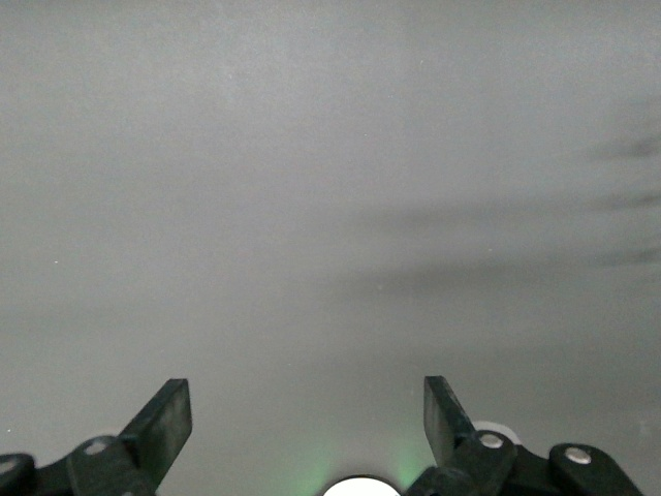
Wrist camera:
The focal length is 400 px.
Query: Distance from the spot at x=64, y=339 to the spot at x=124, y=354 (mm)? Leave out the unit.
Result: 92
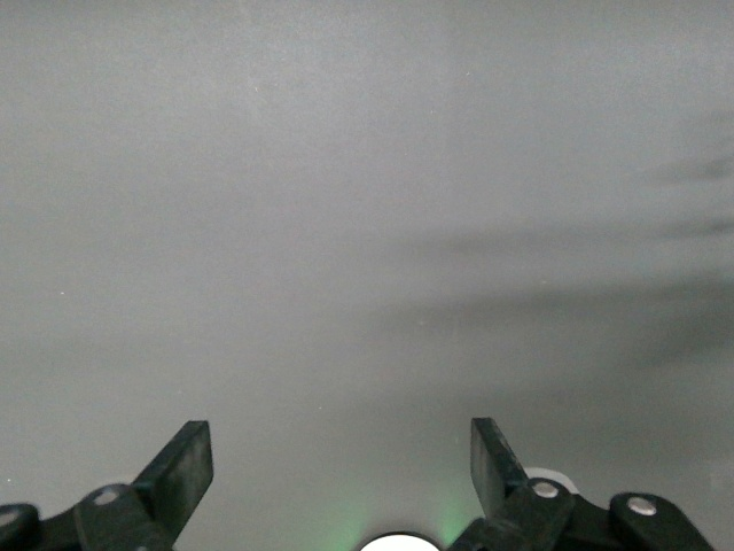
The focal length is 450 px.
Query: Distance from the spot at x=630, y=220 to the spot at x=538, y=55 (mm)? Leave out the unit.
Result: 215
